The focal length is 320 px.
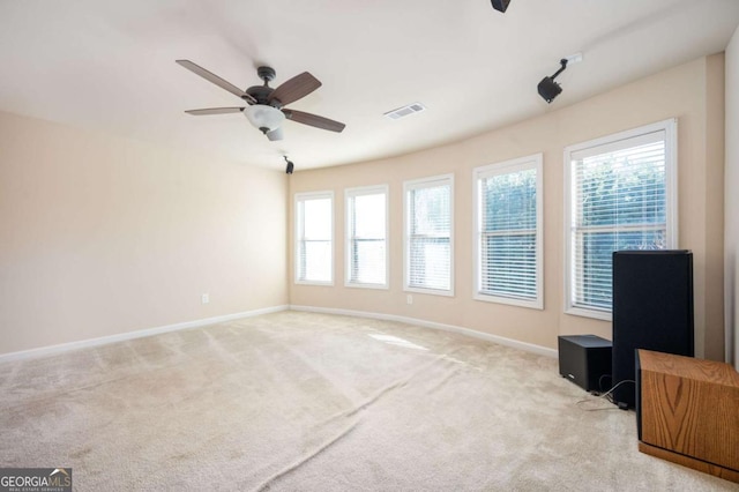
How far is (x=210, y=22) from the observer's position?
2029mm

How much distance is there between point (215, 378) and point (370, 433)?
5.47 ft

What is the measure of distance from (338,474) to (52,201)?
435cm

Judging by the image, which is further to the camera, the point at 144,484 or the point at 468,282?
the point at 468,282

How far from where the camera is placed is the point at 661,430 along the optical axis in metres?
1.82

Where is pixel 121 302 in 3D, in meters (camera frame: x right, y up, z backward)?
(-3.22, -0.73, -4.14)

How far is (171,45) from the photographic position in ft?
7.42

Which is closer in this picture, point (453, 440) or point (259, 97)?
point (453, 440)

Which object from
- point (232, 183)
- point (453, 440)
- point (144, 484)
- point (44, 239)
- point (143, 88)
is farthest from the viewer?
point (232, 183)

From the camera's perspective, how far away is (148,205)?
4395 millimetres

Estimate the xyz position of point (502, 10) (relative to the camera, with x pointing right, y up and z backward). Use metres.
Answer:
(0.64, 1.12, -1.52)

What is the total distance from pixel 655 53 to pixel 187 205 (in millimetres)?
5507

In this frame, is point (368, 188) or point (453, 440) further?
point (368, 188)

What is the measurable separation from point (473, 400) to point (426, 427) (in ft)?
1.87

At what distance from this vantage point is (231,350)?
3719 mm

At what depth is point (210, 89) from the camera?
2.86m

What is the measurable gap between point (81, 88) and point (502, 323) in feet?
16.0

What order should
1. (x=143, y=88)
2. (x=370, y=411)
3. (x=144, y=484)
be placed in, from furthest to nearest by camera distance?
(x=143, y=88), (x=370, y=411), (x=144, y=484)

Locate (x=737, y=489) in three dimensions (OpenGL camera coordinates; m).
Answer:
(1.84, -1.22, -1.60)

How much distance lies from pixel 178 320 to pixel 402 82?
4409 millimetres

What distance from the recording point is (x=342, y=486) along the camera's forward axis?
1595 mm

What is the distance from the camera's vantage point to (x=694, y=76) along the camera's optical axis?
2492 mm

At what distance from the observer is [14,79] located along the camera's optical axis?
269cm
